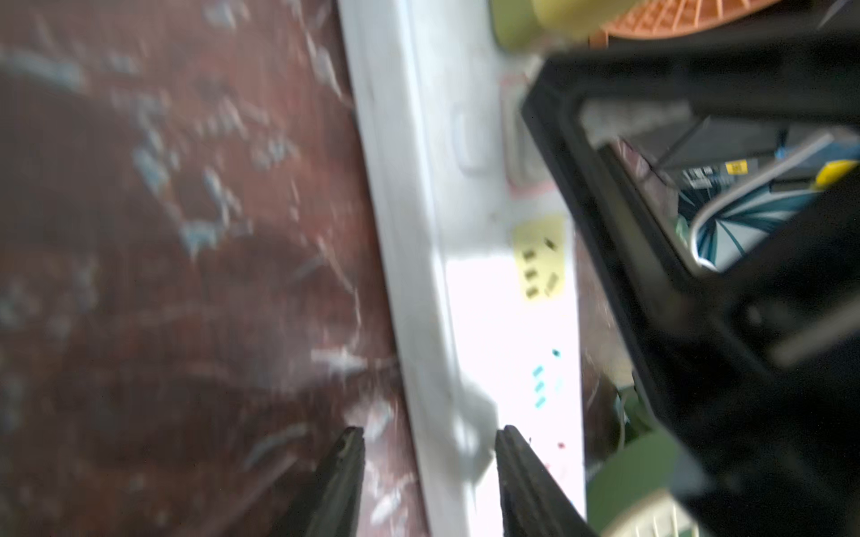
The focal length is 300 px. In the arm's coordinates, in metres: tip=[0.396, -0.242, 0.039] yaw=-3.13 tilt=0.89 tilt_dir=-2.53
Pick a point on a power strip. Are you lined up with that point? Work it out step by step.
Power strip: pixel (489, 316)
Where the gripper would land if lowered vertically: (427, 436)
Gap right in the image ≈ 0.014 m
Gap up in the image ≈ 0.036 m
Image right, in the arm's axes = (cos(yaw), sin(yaw)) = (cos(-3.13), sin(-3.13)) = (-1.000, -0.012)
Image up, in the arm's axes = (-sin(yaw), cos(yaw)) = (0.012, -1.000)
Move = gap right * image right + gap up * image up = 0.014 * (-1.000, -0.012) + 0.036 * (0.012, -1.000) = (-0.014, -0.036) m
Goal = tip + move = (0.396, -0.242) + (-0.014, -0.036) = (0.382, -0.278) m
Length of the move = sqrt((-0.014)^2 + (-0.036)^2) = 0.039 m
Lined up (within 0.02 m)? 0.039 >= 0.02, so no
